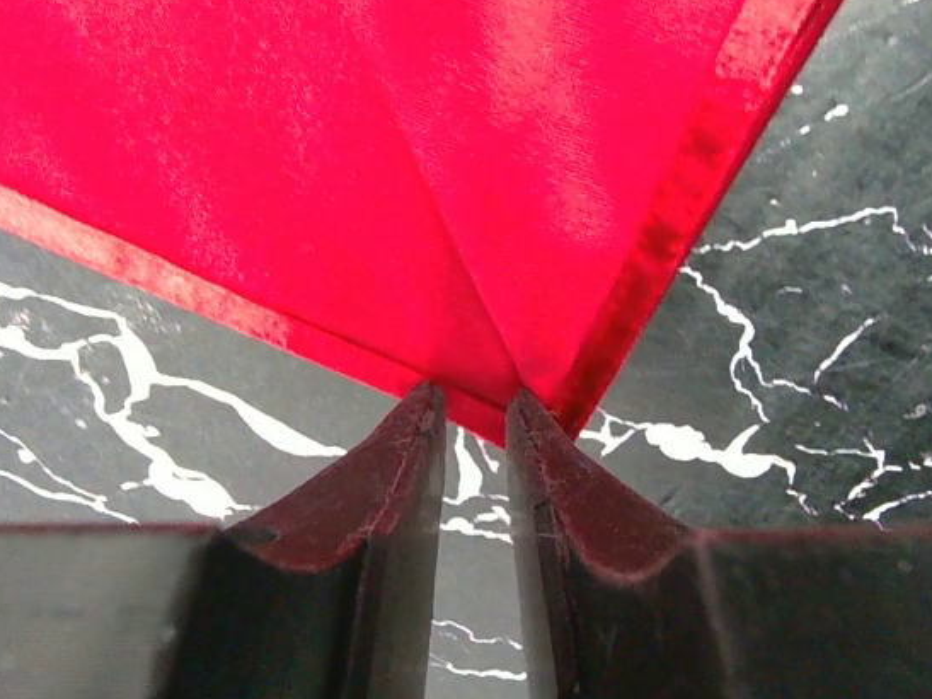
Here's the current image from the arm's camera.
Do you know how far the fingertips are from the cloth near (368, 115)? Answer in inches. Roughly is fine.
2in from the fingertips.
